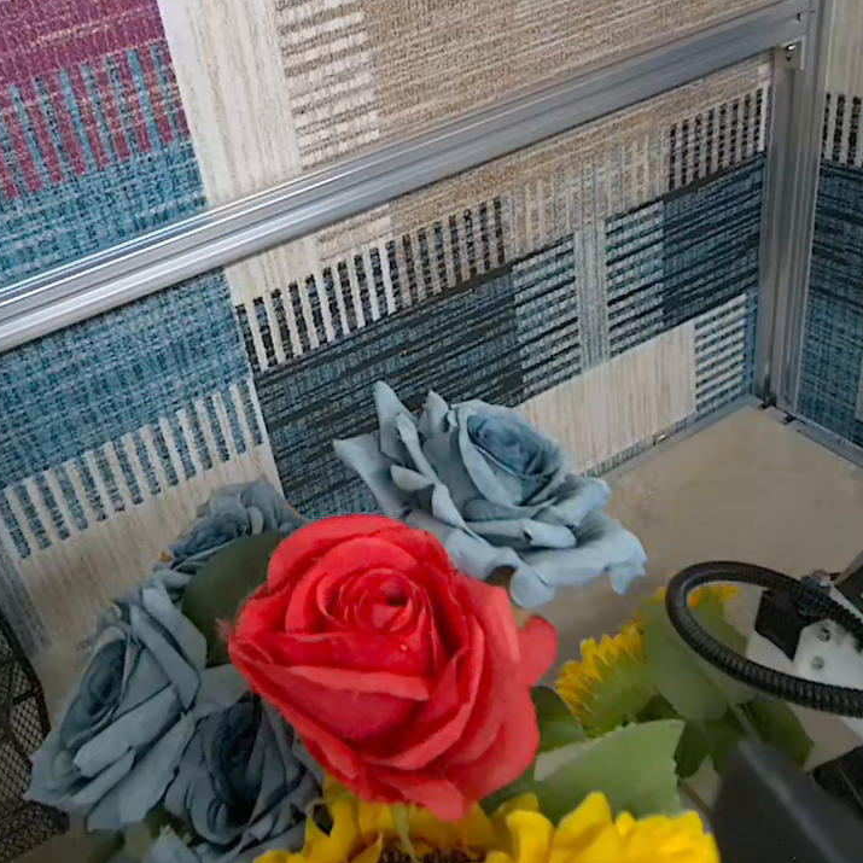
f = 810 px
Does the red rose @ (383, 649) have a width larger than 30 mm?

Yep.

To move the red rose @ (383, 649) onto the spot where the grey-blue rose @ (462, 468) is, which way and how far in camera left/right, up/down and forward/back? No need to be exact.

Right: 26 mm, up: 35 mm, forward: 41 mm.

